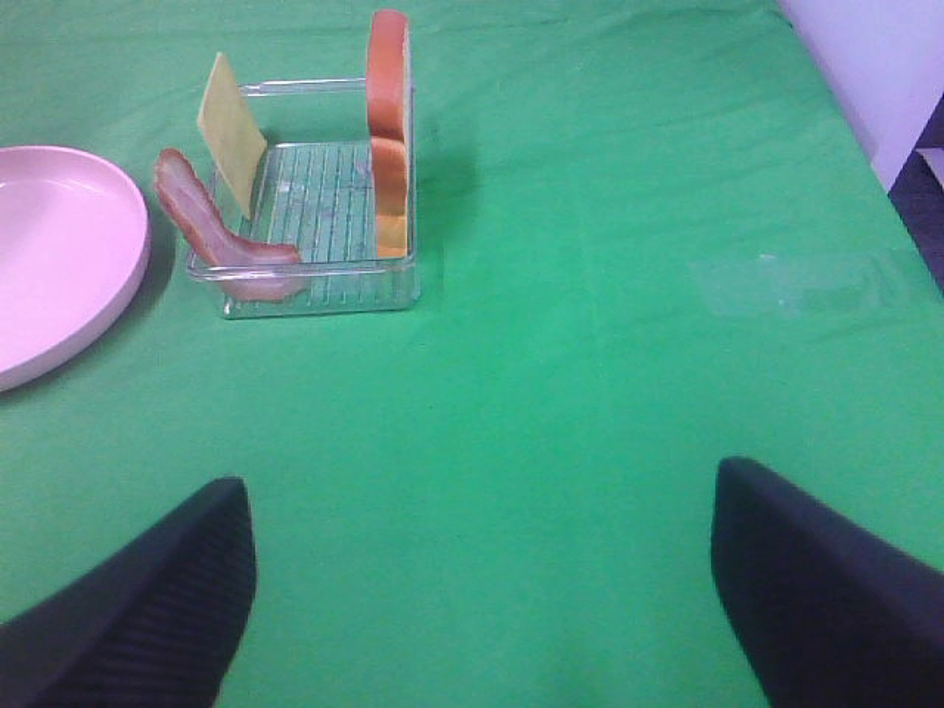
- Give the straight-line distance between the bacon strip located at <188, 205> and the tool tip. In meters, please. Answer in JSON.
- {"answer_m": 0.362}
